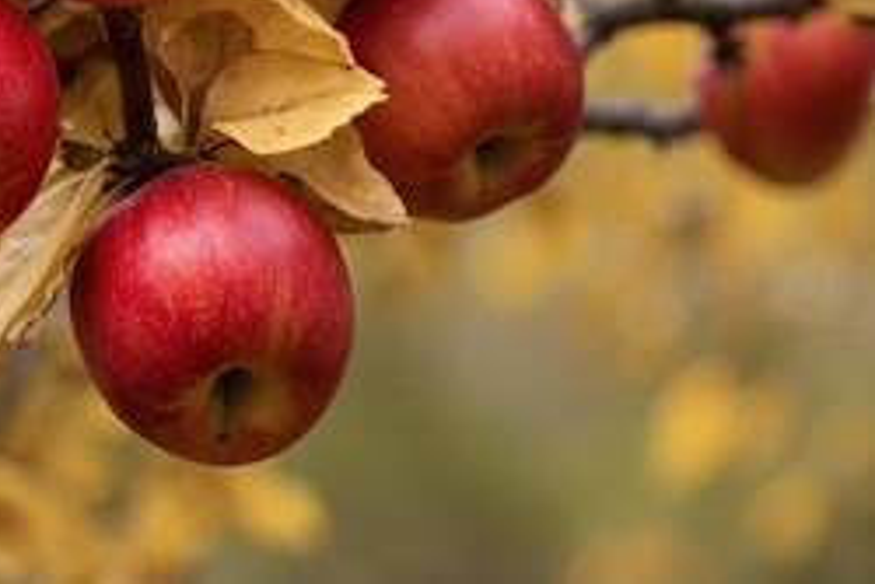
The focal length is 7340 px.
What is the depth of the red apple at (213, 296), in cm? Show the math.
Edge pixels: (211, 162), (211, 466)
Physical span: about 7.8 cm
Span in the image = 466 - 162 = 304 px
Distance from the camera = focal length * physical span / span in the image = 7340 * 7.8 / 304 = 188.3 cm
